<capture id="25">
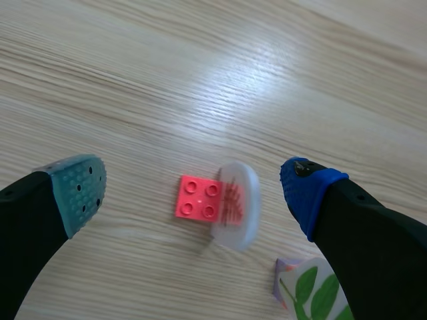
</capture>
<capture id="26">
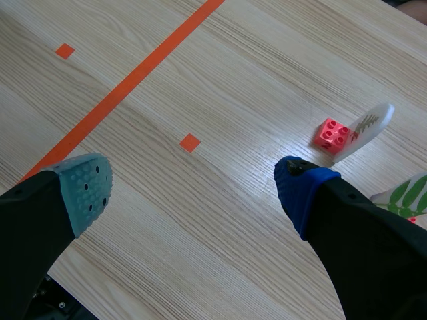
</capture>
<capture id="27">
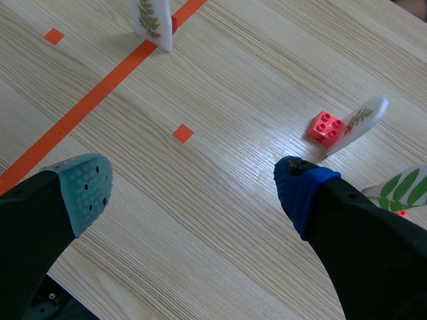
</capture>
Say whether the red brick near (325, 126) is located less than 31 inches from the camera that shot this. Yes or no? Yes.
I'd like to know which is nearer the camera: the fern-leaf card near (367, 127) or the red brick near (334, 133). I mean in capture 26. The fern-leaf card.
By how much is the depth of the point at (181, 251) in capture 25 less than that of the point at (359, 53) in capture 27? 7.1 inches.
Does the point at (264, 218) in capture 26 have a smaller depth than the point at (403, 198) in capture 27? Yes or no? No.
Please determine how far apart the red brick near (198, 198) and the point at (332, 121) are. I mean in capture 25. Approx. 6.4 inches.
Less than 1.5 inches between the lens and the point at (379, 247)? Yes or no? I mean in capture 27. No.
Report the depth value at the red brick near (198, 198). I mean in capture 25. Approx. 8.1 inches.
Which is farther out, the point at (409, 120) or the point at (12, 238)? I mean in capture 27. The point at (409, 120).
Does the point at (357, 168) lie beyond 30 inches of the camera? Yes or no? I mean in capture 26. No.
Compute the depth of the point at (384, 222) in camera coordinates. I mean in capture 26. Approx. 2.6 inches.
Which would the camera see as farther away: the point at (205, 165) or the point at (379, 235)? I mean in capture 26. The point at (205, 165).
